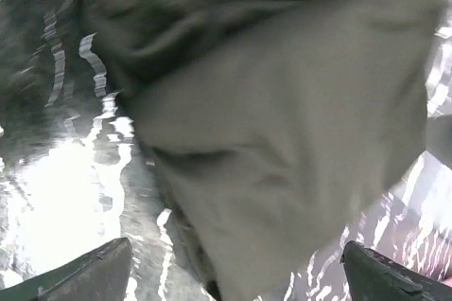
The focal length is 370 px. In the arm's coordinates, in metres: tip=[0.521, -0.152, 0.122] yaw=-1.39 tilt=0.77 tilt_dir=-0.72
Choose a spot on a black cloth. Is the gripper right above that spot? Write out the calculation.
Black cloth: pixel (278, 124)
Spot straight below the gripper: (137, 174)
Gap right in the image ≈ 0.064 m
Gap up in the image ≈ 0.033 m
Image right, in the arm's axes = (cos(yaw), sin(yaw)) = (cos(-1.39), sin(-1.39)) = (0.180, -0.984)
Image up, in the arm's axes = (-sin(yaw), cos(yaw)) = (0.984, 0.180)
Move = gap right · image right + gap up · image up = 0.064 · (0.180, -0.984) + 0.033 · (0.984, 0.180) = (0.044, -0.057) m
New position = tip + move = (0.521, -0.152) + (0.044, -0.057) = (0.565, -0.209) m
Distance to move = √(0.044² + (-0.057)²) = 0.072 m
Lined up (within 0.02 m)? 0.072 ≥ 0.02, so no
